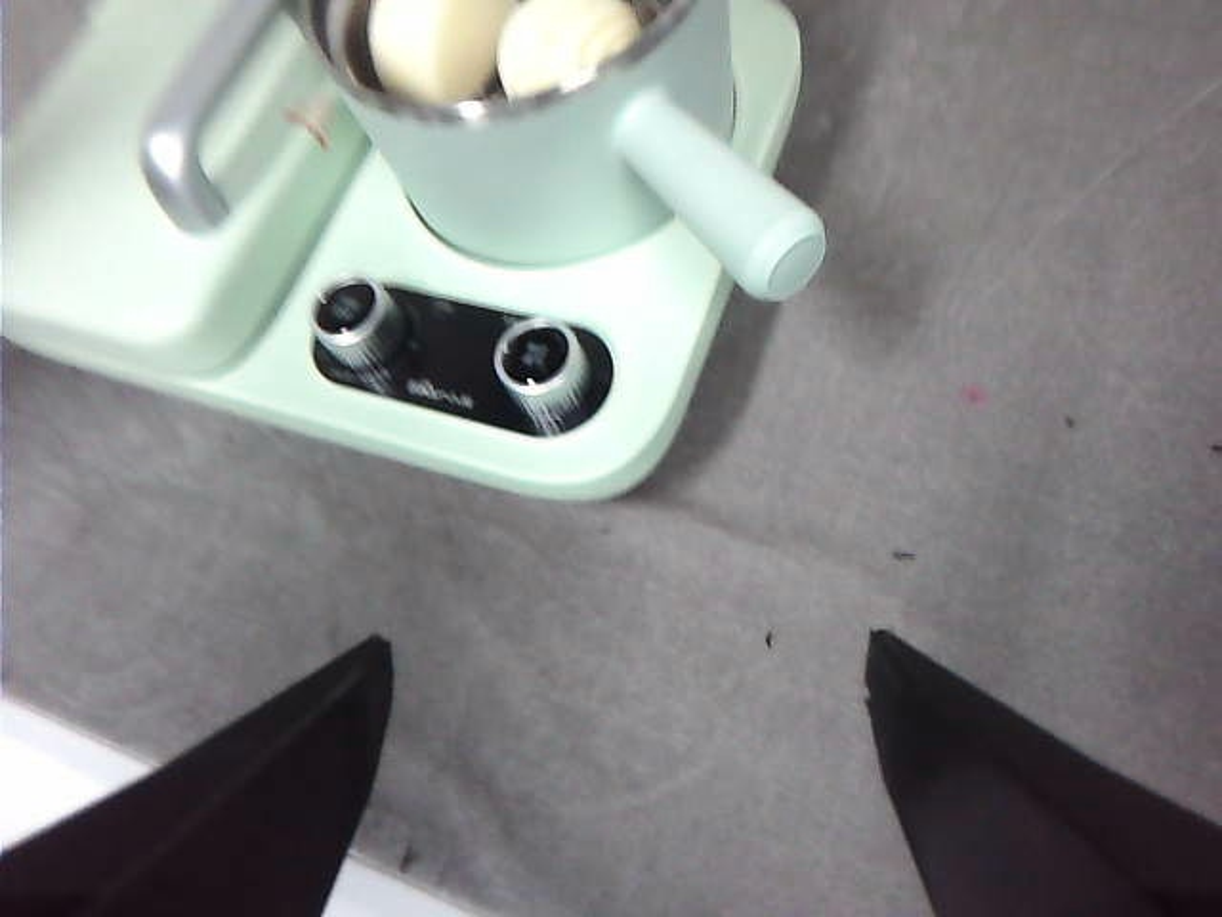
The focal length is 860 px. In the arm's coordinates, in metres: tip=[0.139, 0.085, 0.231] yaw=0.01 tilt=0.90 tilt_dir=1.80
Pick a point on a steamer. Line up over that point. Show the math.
Steamer: pixel (556, 163)
Going straight down, the gripper lands at: (781, 823)
Offset right in the picture ≈ -0.050 m
Offset up in the picture ≈ 0.205 m
Picture right, in the arm's axes = (cos(yaw), sin(yaw)) = (cos(0.01), sin(0.01)) = (1.000, 0.010)
Picture up, in the arm's axes = (-sin(yaw), cos(yaw)) = (-0.010, 1.000)
Move = offset right · picture right + offset up · picture up = -0.050 · (1.000, 0.010) + 0.205 · (-0.010, 1.000) = (-0.052, 0.204) m
New position = tip + move = (0.139, 0.085) + (-0.052, 0.204) = (0.087, 0.289) m
Distance to move = √((-0.052)² + 0.204²) = 0.211 m
Lined up before moving (within 0.02 m)? 0.211 ≥ 0.02, so no
